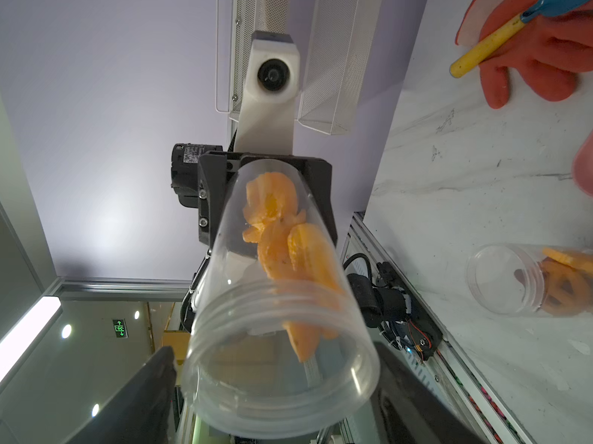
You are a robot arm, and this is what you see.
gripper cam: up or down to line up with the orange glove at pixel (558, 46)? Up, in the image.
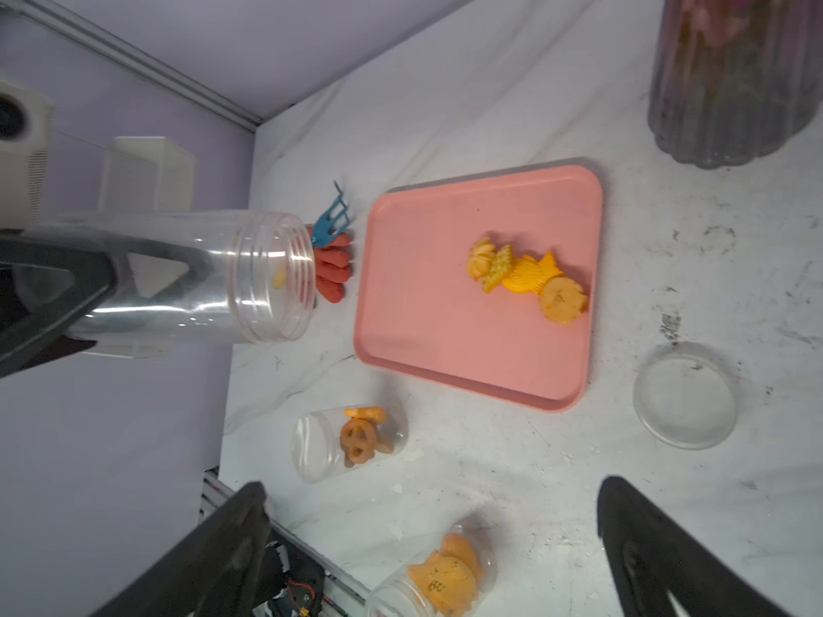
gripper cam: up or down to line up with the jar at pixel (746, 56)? Up, in the image.
